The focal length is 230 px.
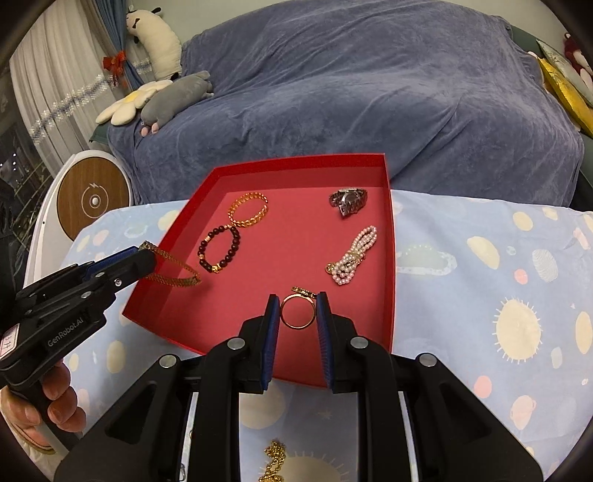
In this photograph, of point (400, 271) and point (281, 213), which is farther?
point (281, 213)

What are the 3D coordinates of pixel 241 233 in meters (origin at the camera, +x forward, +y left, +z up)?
(0.278, 0.069, 0.010)

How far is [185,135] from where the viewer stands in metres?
0.773

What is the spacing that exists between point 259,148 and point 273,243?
22.95 inches

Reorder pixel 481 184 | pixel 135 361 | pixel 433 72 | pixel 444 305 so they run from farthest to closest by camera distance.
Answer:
pixel 433 72 → pixel 481 184 → pixel 135 361 → pixel 444 305

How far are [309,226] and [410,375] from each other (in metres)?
0.207

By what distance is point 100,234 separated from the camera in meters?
0.374

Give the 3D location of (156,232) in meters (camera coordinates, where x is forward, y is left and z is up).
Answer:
(0.329, 0.234, 0.014)

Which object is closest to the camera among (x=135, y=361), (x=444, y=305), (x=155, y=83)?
(x=444, y=305)

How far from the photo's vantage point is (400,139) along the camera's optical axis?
57.4 centimetres

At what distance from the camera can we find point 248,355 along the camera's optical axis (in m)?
0.075

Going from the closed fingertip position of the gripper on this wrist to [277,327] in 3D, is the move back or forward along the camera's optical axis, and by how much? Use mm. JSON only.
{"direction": "back", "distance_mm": 23}

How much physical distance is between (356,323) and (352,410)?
73 millimetres

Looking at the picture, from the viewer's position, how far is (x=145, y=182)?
3.211 ft

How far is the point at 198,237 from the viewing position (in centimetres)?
28.8

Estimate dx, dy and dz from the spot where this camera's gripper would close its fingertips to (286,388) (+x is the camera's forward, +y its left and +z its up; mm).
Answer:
(24, 9, -80)

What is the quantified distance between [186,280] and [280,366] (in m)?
0.128

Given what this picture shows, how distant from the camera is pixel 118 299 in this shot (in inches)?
9.86

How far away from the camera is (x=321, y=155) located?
0.861ft

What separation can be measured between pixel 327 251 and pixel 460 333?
152 millimetres

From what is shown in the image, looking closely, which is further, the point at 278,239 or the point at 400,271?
the point at 278,239

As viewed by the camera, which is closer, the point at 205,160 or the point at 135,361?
the point at 135,361

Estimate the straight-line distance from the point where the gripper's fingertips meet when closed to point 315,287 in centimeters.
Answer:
8.0

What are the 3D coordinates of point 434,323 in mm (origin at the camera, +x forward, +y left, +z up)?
(154, -114, -68)

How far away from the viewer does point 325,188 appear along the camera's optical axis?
0.293 m

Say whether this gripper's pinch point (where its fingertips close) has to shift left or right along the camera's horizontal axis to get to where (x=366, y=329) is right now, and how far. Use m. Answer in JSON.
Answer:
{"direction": "right", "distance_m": 0.056}

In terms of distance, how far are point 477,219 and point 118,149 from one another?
1409 millimetres
